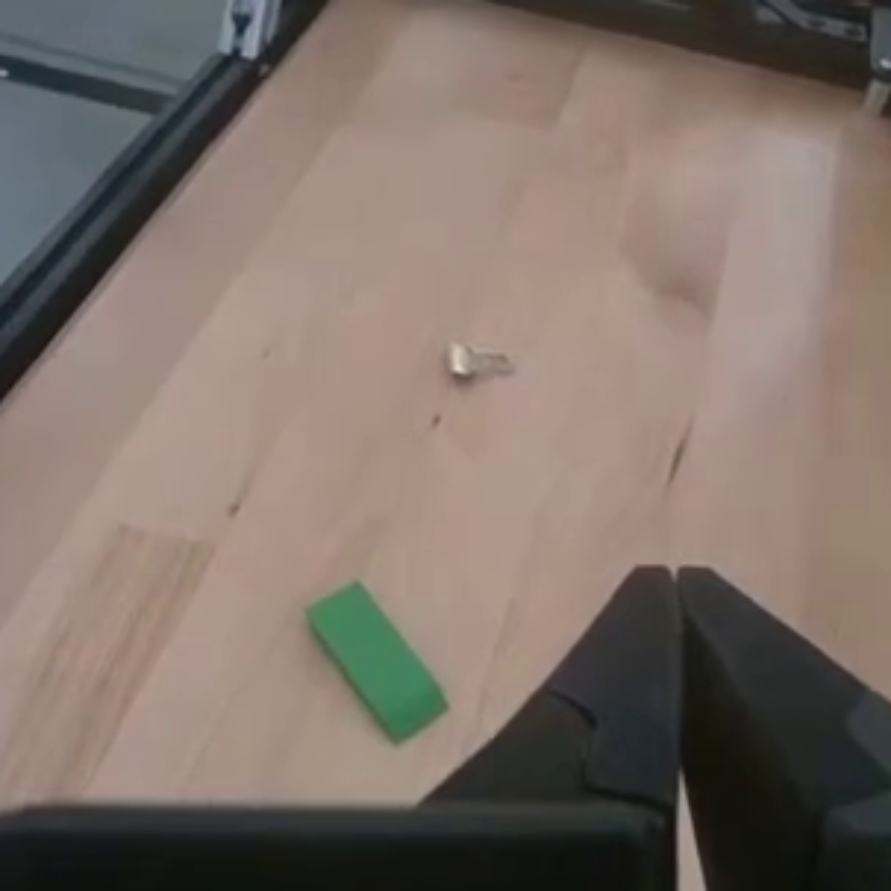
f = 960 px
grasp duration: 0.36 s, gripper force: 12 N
Please tell me the depth of the small green block at [371, 660] as seen from the camera. Use a full sentence.
The small green block at [371, 660] is at a depth of 0.281 m.
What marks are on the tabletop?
Wood grain and dark knots
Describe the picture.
A dark gripper is over a light wooden table holding a green block and a small shiny metal object.
How much jaw opening does the small green block at [371, 660] require? Use a full sentence.
Side to side, the width of the small green block at [371, 660] is about 0.020 m.
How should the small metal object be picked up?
Close the fingertips gently around it, keeping them low to the table because it is small.
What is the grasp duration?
The grasp duration is 0.36 s.
